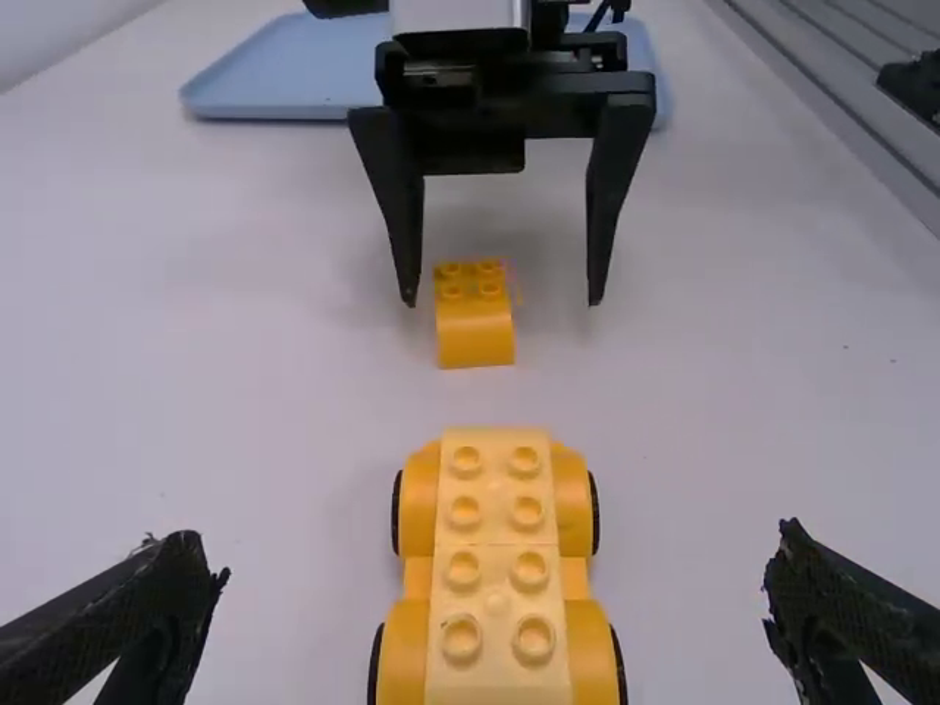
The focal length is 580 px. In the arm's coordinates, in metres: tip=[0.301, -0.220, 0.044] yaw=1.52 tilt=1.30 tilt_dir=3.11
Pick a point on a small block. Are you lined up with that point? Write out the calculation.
Small block: at (475, 338)
Going straight down, the gripper lands at: (498, 668)
Offset right in the image ≈ -0.008 m
Offset up in the image ≈ 0.137 m
Image right, in the arm's axes = (cos(yaw), sin(yaw)) = (cos(1.52), sin(1.52)) = (0.051, 0.999)
Image up, in the arm's axes = (-sin(yaw), cos(yaw)) = (-0.999, 0.051)
Move = offset right * image right + offset up * image up = -0.008 * (0.051, 0.999) + 0.137 * (-0.999, 0.051) = (-0.137, -0.001) m
Target = tip + move = (0.301, -0.220) + (-0.137, -0.001) = (0.164, -0.221) m
Length of the move = sqrt((-0.137)^2 + (-0.001)^2) = 0.137 m
Lined up (within 0.02 m)? 0.137 >= 0.02, so no
